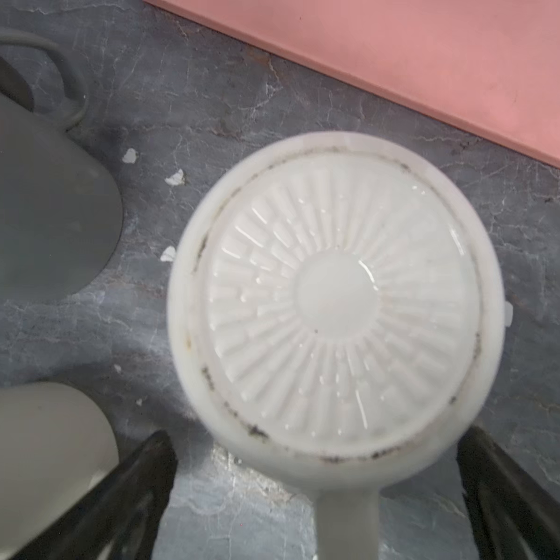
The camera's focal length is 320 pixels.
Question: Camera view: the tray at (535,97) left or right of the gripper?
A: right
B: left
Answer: A

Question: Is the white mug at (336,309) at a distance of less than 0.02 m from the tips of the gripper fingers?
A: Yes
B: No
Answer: B

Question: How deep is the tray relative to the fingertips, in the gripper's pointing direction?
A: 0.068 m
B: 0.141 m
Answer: B

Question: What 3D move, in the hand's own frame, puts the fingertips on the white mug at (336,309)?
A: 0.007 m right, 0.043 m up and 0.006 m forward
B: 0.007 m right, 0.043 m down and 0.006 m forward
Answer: A

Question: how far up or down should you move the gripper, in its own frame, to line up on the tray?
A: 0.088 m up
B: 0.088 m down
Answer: A

